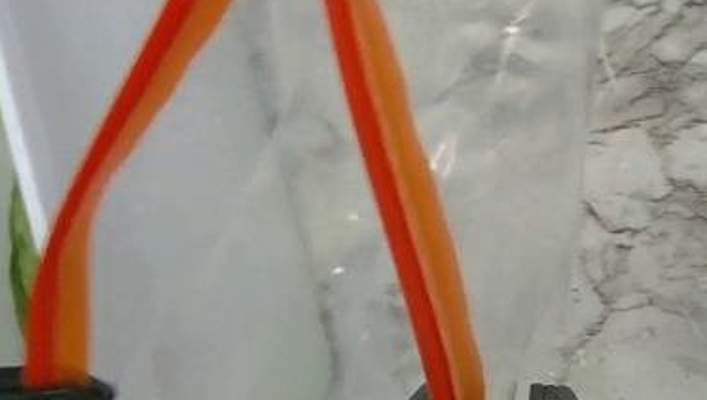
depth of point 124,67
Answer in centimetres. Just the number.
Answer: 41.5
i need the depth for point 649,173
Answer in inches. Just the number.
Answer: 12.1
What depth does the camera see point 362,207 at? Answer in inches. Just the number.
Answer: 17.0
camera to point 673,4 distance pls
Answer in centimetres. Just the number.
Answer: 29.7
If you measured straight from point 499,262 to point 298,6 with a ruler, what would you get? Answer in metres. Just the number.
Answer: 0.183
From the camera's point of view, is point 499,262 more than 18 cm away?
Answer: Yes
